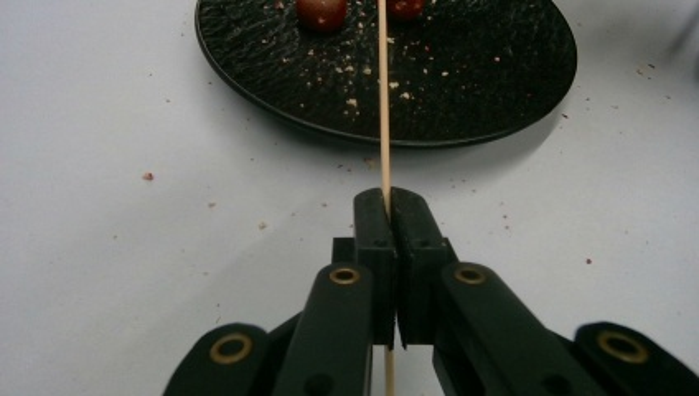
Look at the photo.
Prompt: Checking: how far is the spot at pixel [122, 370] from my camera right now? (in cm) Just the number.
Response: 11.4

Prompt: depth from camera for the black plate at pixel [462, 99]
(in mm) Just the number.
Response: 178

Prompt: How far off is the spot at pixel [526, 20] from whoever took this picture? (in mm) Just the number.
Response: 215

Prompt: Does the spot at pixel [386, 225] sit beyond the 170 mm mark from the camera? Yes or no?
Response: No.

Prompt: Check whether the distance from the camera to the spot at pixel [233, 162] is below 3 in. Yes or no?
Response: No.

